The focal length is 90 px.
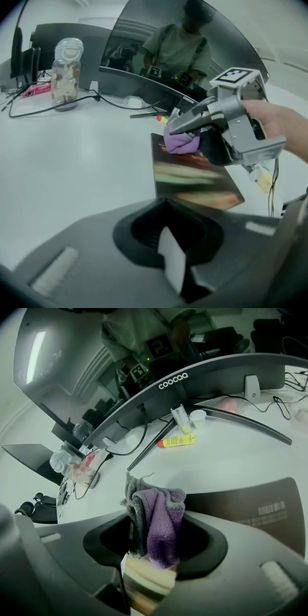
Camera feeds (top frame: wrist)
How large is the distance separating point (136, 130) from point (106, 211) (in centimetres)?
18.2

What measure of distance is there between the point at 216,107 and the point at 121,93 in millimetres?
389

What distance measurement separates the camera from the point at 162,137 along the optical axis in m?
0.232

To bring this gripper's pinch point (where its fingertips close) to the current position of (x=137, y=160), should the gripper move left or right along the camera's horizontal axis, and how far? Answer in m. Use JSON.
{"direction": "left", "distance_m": 0.046}

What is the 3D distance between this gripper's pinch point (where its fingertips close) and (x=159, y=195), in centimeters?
1.5

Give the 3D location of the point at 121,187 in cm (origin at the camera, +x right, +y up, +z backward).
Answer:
(-4.2, -4.3, -11.0)

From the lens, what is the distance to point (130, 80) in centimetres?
30.3

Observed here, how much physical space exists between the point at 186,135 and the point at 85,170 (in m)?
0.172

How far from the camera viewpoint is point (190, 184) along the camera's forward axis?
0.146 meters

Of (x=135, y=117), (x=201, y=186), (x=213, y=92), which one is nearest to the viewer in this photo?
(x=213, y=92)

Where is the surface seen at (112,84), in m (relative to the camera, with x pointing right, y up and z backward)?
(-0.183, 0.292, -0.316)

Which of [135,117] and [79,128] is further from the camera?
[135,117]

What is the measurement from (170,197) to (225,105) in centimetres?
14.2

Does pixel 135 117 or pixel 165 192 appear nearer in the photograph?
pixel 165 192

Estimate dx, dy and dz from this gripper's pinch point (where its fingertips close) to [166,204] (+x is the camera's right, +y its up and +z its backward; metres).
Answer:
(-0.005, -0.006, 0.010)

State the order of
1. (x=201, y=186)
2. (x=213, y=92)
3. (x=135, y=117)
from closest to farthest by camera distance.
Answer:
(x=213, y=92), (x=201, y=186), (x=135, y=117)

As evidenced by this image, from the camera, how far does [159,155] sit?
0.175m

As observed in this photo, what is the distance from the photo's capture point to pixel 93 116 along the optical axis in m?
0.206

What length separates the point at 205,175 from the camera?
0.577 feet

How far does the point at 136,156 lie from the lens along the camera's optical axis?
0.517 ft

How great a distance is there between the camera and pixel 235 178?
21.1 centimetres

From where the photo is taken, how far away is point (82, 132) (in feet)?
0.505

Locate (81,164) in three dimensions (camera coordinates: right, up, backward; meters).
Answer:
(-0.103, -0.015, -0.112)

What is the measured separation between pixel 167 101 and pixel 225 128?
0.318 metres

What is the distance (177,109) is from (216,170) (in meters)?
0.254

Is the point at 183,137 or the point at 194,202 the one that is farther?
the point at 183,137

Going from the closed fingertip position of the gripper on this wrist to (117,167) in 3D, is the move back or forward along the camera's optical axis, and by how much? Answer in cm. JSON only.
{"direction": "forward", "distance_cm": 2.2}
